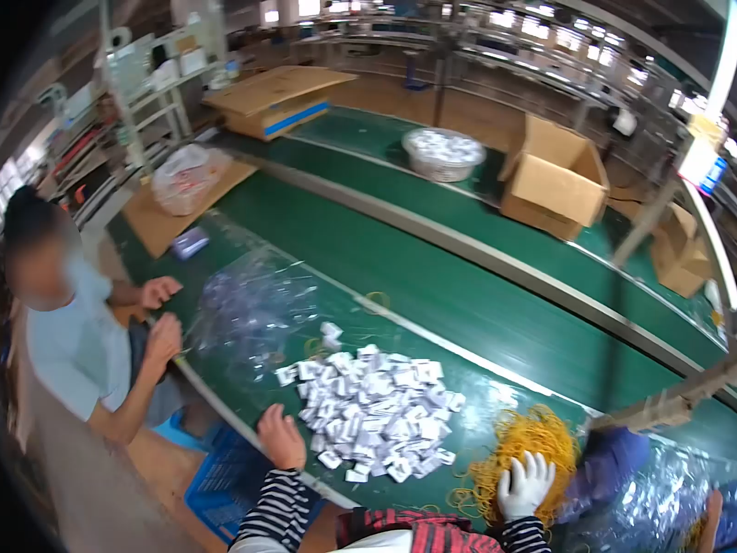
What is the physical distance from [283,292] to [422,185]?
2.226ft

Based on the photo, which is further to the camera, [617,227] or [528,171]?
[617,227]

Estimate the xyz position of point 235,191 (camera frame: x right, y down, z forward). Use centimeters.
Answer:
(-52.9, -32.6, 98.6)

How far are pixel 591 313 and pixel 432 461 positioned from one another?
55.1 cm

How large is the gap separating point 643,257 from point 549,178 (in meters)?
0.695

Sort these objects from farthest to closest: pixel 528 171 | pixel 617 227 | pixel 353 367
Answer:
pixel 617 227 → pixel 528 171 → pixel 353 367

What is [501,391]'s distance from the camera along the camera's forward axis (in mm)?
521

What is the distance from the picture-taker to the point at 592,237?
2.592ft

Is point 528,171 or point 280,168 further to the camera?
point 280,168

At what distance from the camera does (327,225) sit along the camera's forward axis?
82.9 centimetres

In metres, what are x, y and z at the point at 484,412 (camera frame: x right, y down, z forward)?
(0.229, 0.281, 0.494)

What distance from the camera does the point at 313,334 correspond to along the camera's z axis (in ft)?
1.989

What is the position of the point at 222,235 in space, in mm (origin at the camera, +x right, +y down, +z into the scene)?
(-467, -127, 807)

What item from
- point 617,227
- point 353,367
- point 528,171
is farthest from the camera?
point 617,227

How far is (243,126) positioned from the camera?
3.579ft

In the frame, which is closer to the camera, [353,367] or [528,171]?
[353,367]

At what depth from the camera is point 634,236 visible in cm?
57.7

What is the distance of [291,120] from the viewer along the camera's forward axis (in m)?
1.182

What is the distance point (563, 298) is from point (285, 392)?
0.701m

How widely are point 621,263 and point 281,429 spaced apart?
1087 millimetres

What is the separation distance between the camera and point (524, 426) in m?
0.455

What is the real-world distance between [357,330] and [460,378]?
244mm

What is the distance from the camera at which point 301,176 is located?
901 mm
